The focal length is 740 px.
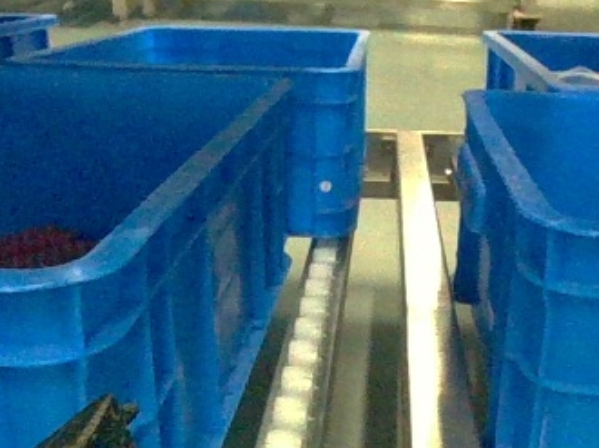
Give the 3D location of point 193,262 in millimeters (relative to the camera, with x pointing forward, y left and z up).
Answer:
(363, 50, -19)

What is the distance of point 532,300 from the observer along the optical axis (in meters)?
0.31

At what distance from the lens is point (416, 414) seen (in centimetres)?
40.0

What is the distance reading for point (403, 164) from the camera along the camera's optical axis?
2.994ft

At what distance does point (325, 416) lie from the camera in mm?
488

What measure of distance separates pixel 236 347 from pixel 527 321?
0.22 m

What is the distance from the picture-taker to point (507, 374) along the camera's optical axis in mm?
341

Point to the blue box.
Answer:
(19,265)

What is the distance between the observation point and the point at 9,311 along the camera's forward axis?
24.1 cm

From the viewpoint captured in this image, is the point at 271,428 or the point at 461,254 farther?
the point at 461,254

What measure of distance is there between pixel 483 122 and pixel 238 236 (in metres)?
0.18

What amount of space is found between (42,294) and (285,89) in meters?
0.38

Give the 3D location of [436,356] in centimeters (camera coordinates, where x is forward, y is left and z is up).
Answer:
(46.5, -8.9, -8.6)

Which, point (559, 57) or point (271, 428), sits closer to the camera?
point (271, 428)

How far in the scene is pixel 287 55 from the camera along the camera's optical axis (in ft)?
3.43

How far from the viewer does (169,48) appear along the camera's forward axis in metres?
1.08

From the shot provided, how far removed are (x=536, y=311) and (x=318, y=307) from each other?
0.32m

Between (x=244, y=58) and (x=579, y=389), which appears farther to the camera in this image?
(x=244, y=58)
